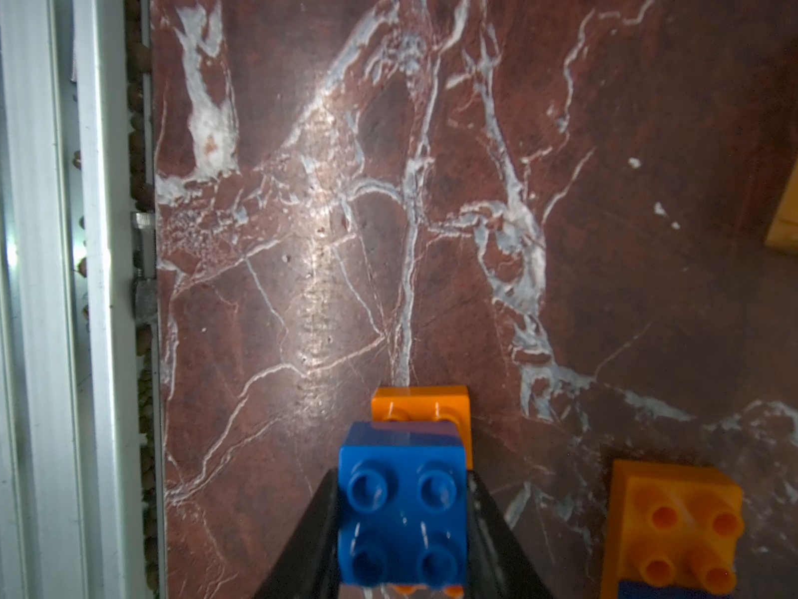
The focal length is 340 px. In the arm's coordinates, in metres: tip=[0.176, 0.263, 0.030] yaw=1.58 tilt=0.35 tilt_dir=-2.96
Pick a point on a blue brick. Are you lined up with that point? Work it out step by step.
Blue brick: at (403, 497)
Where the gripper would land: (401, 486)
Gap right in the image ≈ 0.001 m
Gap up in the image ≈ 0.005 m (as if seen from straight overhead; perspective puts the point's pixel below the landing spot)
Image right, in the arm's axes = (cos(yaw), sin(yaw)) = (cos(1.58), sin(1.58)) = (-0.009, 1.000)
Image up, in the arm's axes = (-sin(yaw), cos(yaw)) = (-1.000, -0.009)
Move = gap right · image right + gap up · image up = 0.001 · (-0.009, 1.000) + 0.005 · (-1.000, -0.009) = (-0.005, 0.001) m
New position = tip + move = (0.176, 0.263) + (-0.005, 0.001) = (0.171, 0.264) m
Length of the move = √((-0.005)² + 0.001²) = 0.005 m
Lined up (within 0.02 m)? 0.005 < 0.02, so yes
